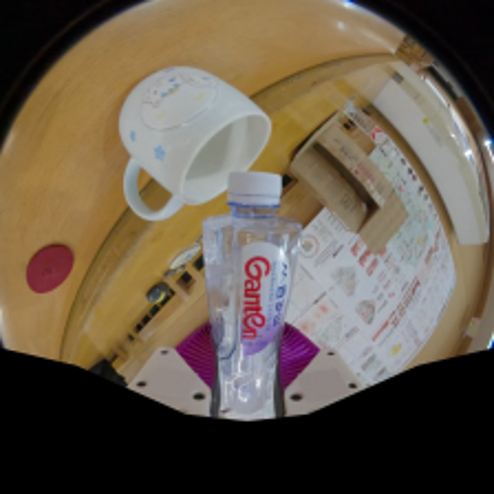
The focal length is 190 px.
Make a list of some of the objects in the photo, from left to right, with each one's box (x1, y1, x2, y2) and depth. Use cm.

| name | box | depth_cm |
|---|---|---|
| white mug | [119, 66, 271, 221] | 7.6 |
| printed paper sheet | [287, 132, 457, 386] | 69.2 |
| brown cardboard box | [291, 112, 408, 254] | 51.9 |

